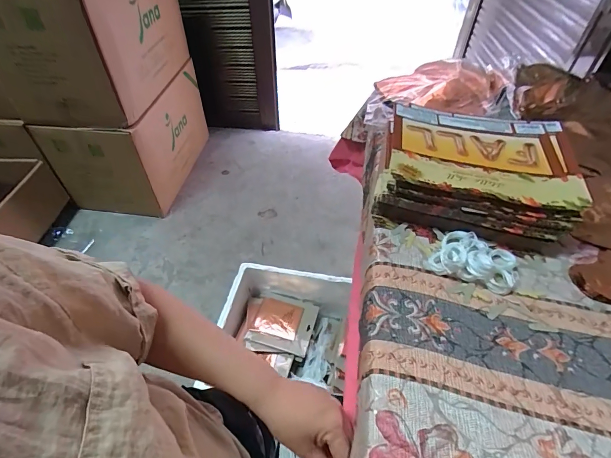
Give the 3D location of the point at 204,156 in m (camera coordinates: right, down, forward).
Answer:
(-0.506, -0.361, 1.662)

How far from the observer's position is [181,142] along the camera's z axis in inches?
57.39

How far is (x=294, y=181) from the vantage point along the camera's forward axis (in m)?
1.61

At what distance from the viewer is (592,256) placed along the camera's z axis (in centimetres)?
44.0

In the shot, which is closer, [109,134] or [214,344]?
[214,344]

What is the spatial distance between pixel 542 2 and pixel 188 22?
1.42 m

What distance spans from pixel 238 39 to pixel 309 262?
46.61 inches

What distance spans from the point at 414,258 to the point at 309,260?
0.93 m

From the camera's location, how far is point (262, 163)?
160.9 centimetres

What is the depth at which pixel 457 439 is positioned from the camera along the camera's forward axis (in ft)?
0.97

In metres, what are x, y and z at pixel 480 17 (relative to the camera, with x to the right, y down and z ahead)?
(0.626, -0.772, 1.352)

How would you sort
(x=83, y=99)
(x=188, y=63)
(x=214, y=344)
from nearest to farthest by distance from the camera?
1. (x=214, y=344)
2. (x=83, y=99)
3. (x=188, y=63)

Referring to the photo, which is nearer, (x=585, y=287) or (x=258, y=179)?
(x=585, y=287)

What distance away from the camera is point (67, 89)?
1034 mm

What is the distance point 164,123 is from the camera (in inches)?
51.97

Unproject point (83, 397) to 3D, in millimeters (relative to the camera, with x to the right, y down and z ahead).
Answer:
(-125, 95, 181)

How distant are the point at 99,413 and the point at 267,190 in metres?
1.41

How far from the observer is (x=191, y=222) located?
1.46 m

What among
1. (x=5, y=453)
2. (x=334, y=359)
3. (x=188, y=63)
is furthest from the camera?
(x=188, y=63)

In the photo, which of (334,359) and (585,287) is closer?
(585,287)

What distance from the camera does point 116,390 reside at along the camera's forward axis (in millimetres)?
200

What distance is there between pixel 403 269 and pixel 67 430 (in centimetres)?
33.7

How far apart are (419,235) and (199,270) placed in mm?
1042
